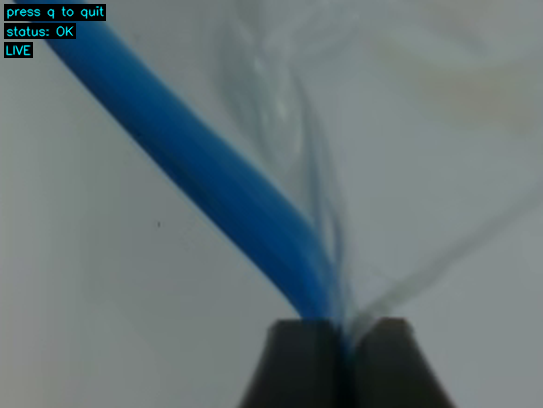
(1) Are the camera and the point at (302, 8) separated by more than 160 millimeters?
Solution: Yes
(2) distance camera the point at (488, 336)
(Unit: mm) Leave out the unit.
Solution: 281
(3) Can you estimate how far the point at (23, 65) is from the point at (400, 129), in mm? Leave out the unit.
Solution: 199
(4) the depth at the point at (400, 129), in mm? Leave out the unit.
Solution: 286
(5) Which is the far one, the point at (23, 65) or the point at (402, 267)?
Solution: point at (23, 65)
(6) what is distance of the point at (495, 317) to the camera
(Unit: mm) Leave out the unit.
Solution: 278
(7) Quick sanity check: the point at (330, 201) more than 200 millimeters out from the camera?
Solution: Yes
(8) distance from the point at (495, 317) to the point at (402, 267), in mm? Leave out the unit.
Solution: 33
